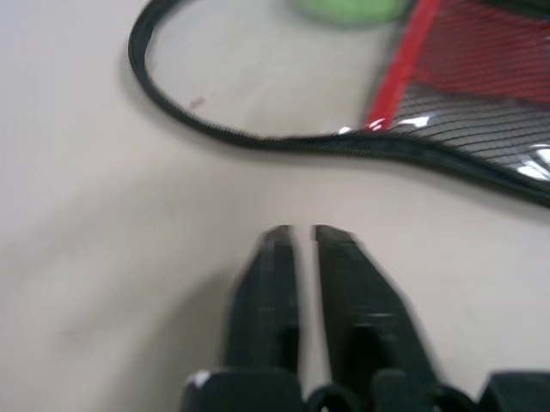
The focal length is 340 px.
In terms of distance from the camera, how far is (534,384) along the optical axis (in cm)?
5.3

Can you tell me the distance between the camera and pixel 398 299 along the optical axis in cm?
6.8

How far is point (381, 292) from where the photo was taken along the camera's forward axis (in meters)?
0.069

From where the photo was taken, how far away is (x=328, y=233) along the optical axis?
0.288 ft

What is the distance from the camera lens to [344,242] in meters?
0.083

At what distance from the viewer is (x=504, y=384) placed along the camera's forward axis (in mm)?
52

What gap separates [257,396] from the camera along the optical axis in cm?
4.9

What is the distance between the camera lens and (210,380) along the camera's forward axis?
5.0cm
